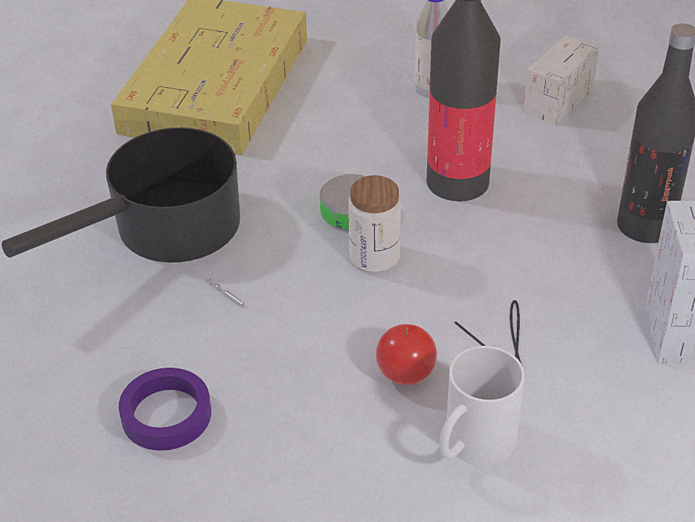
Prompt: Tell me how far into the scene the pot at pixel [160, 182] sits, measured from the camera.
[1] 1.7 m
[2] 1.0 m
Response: 1

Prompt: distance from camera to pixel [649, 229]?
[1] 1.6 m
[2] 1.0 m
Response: 1

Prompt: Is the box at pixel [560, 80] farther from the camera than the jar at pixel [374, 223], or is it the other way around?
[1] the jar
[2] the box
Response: 2

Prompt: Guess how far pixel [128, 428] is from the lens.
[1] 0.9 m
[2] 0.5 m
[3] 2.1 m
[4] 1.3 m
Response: 4

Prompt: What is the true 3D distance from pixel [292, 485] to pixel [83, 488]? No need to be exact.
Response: 0.2 m.

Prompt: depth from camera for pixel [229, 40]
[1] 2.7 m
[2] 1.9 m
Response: 2

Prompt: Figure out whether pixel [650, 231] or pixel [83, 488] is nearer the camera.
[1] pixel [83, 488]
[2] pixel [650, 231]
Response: 1

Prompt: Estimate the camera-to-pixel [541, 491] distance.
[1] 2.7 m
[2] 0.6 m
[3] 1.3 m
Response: 3

